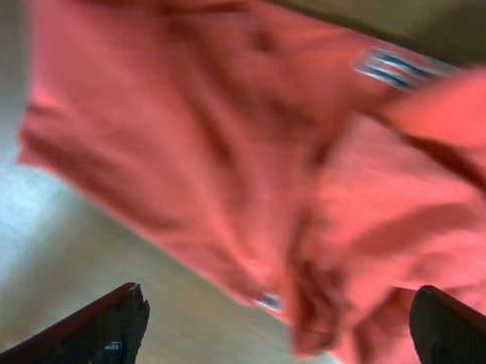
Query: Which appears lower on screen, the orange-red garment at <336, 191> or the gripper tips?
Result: the gripper tips
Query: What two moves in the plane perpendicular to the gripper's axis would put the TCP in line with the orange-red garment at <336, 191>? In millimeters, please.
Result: 38 millimeters to the right and 27 millimeters down
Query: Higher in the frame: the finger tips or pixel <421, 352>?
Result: the finger tips
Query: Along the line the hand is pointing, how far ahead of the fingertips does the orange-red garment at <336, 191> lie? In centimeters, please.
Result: about 12.6 centimeters
